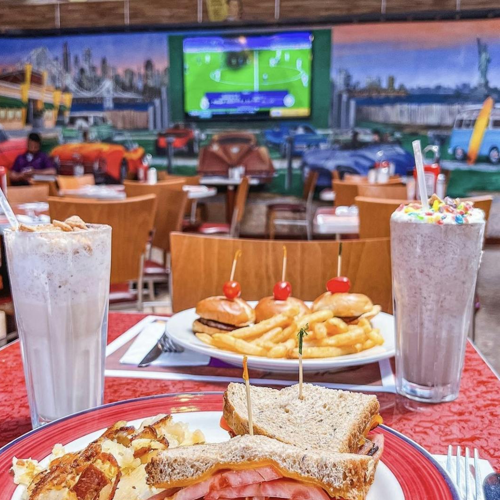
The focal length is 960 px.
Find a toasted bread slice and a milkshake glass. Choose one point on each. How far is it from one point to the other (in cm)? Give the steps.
Toasted bread slice: pixel (264, 450), depth ≈ 55.9 cm
Milkshake glass: pixel (61, 314), depth ≈ 77.5 cm
Gap across the image ≈ 17.7 cm
Depth gap = 77.5 − 55.9 = 21.6 cm
Distance = √(gap across the image² + depth gap²) = √(17.7² + 21.6²) = 27.9 cm
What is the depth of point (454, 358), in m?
0.870
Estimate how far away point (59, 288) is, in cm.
76.0
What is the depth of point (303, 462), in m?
0.556
